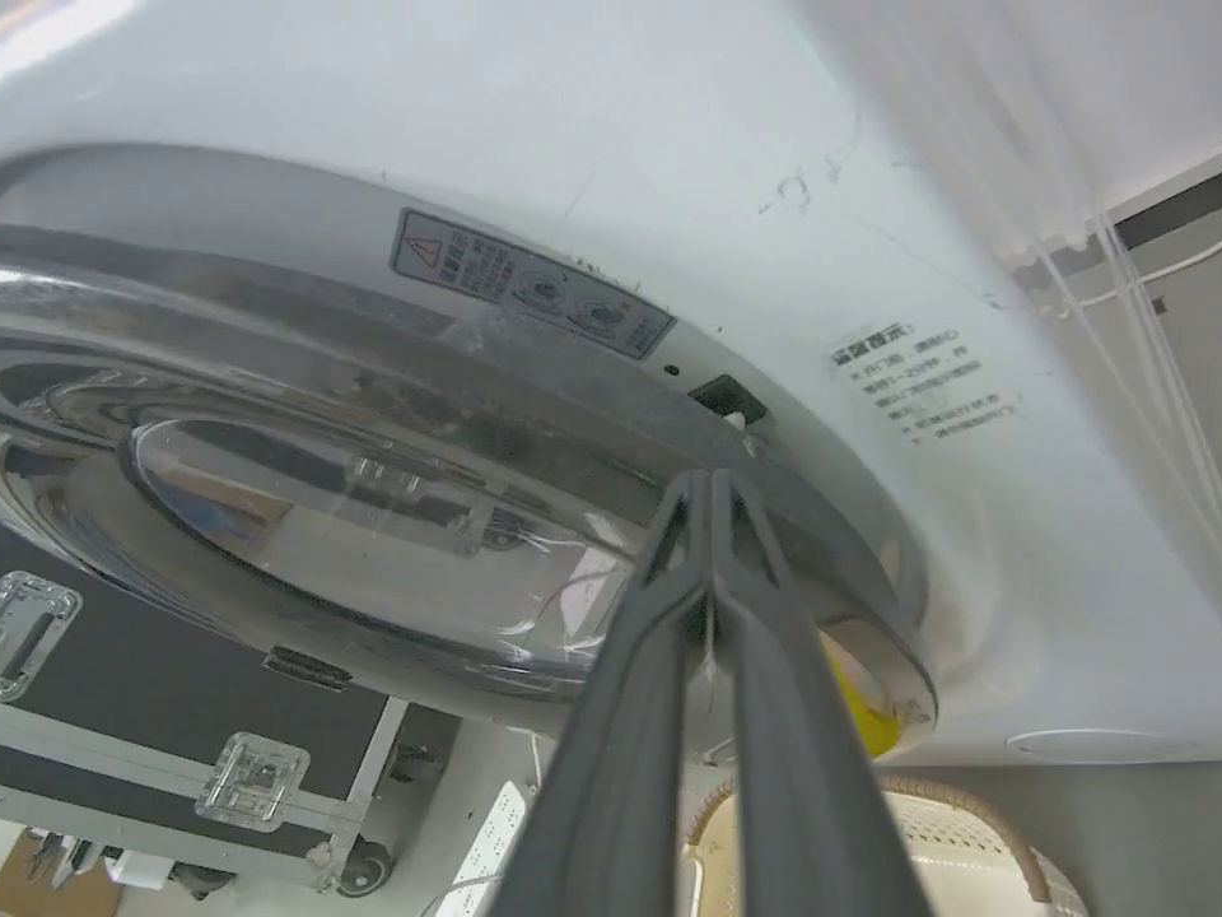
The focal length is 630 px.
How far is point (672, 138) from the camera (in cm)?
12.0
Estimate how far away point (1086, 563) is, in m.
0.213
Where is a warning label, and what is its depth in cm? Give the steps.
Position in the image: (909, 367)
Opposite edges: (883, 412), (967, 348)
Span in the image = √((967 − 883)² + (412 − 348)²) = 106 px
Actual span ≈ 2.7 cm
Depth = focal length × actual span ÷ span in the image = 630 × 2.7 ÷ 106 = 16.0 cm
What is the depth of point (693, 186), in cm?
12.7
